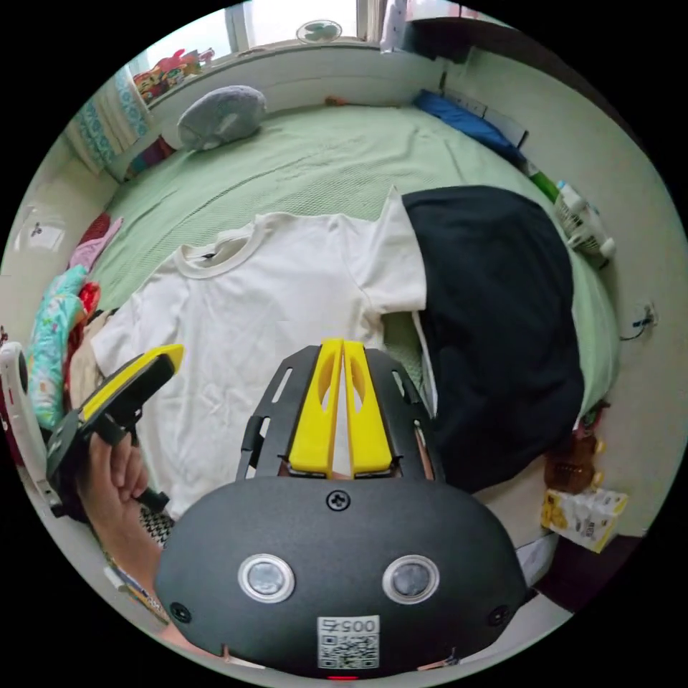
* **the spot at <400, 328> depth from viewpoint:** 26.3 cm
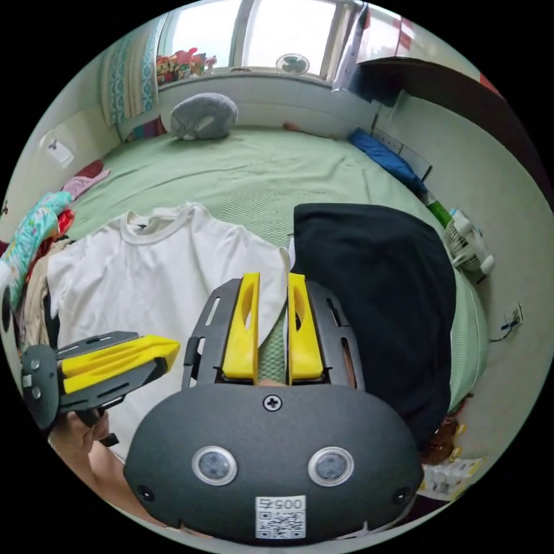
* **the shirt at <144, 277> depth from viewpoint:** 23.0 cm
